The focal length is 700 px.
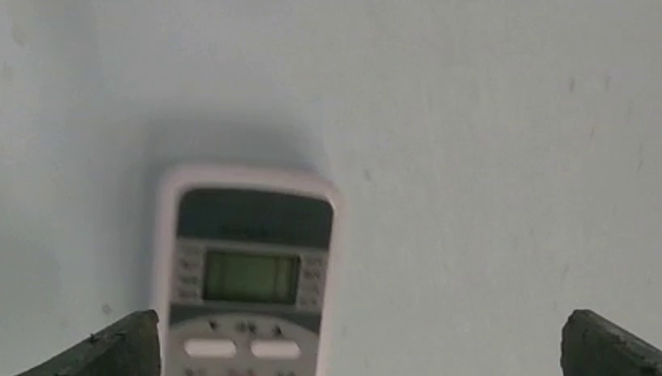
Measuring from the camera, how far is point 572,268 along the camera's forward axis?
0.245 m

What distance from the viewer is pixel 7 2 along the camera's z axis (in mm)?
197

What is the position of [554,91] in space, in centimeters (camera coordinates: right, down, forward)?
(7.6, -3.2, 23.5)

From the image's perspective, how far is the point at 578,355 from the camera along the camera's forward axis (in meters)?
0.132

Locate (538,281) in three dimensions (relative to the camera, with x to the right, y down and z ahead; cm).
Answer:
(7.4, 3.3, 24.2)

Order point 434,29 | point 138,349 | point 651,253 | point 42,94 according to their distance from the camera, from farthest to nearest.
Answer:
point 651,253
point 434,29
point 42,94
point 138,349

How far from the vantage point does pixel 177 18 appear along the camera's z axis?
0.680ft

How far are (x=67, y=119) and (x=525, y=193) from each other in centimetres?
14.7

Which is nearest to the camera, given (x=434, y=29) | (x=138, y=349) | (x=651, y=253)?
(x=138, y=349)

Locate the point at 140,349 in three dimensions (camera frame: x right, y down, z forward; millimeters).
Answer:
(-37, 32, 136)

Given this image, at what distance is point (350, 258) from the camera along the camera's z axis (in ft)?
0.743

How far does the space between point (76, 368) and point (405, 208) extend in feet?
0.451

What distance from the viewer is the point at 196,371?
0.671ft

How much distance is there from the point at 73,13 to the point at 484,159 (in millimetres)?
133

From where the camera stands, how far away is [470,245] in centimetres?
23.5

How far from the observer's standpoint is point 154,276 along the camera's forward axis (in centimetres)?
20.3

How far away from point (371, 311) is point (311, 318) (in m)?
0.027

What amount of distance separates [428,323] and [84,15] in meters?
0.143

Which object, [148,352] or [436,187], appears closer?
[148,352]

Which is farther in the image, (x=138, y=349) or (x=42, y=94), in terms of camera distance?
(x=42, y=94)

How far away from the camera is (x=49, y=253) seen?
206mm

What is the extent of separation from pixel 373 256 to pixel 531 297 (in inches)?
2.42

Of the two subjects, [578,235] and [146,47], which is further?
[578,235]
